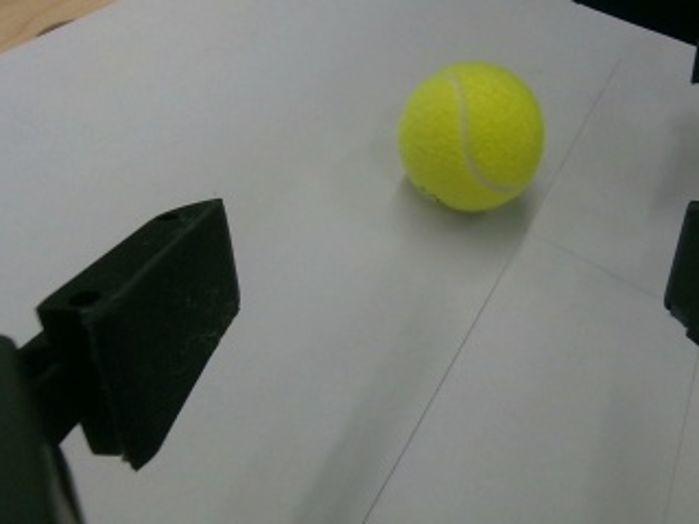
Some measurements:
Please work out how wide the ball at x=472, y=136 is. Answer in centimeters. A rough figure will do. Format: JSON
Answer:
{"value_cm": 6}
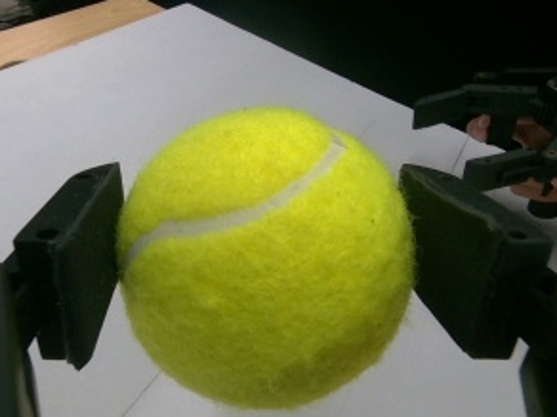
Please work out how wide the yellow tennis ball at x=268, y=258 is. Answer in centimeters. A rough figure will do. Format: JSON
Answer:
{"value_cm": 6}
